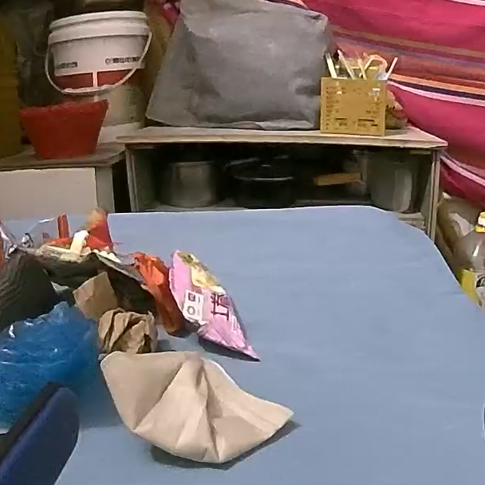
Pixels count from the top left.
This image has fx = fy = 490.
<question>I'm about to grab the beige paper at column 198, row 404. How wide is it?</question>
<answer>Something like 9.4 centimetres.</answer>
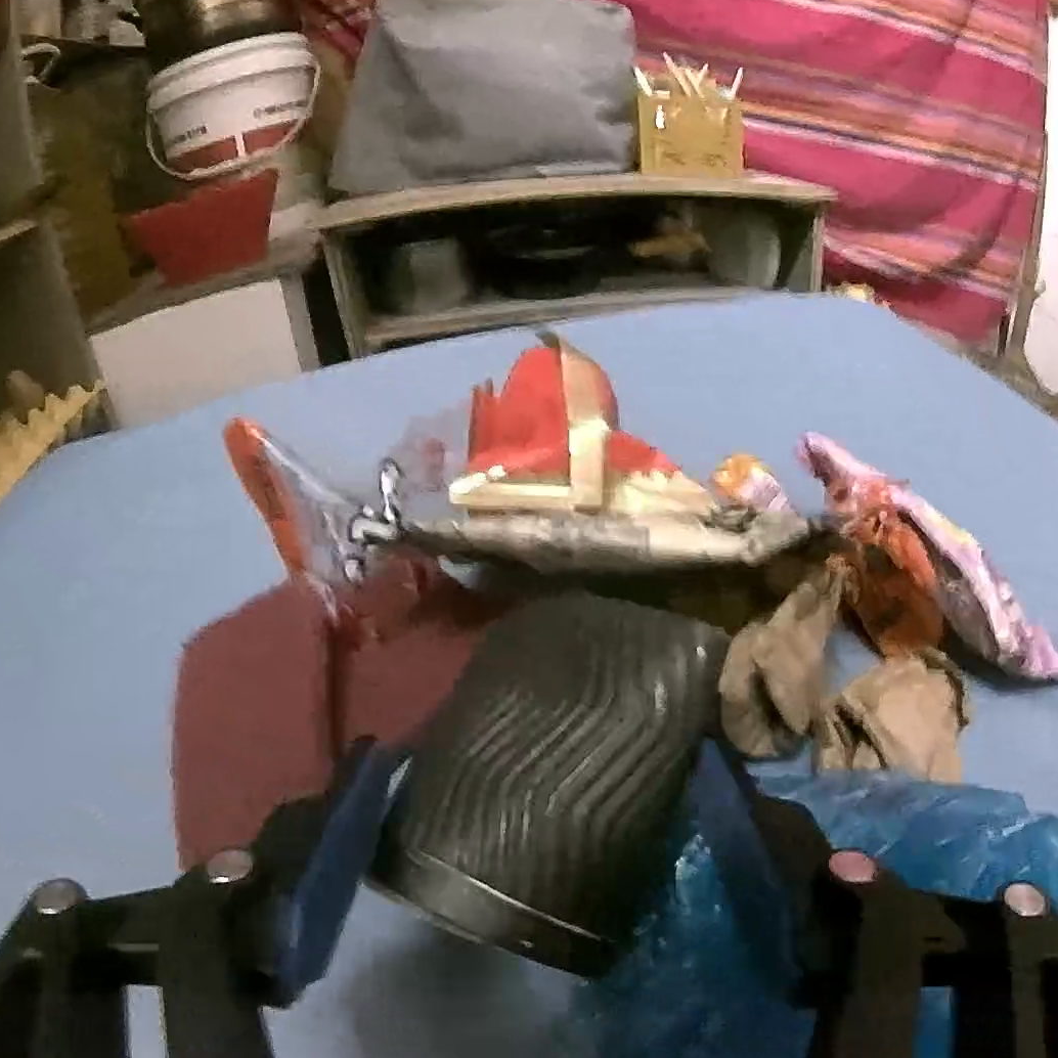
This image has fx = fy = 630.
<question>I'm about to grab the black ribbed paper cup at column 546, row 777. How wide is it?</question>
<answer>Something like 4.9 centimetres.</answer>
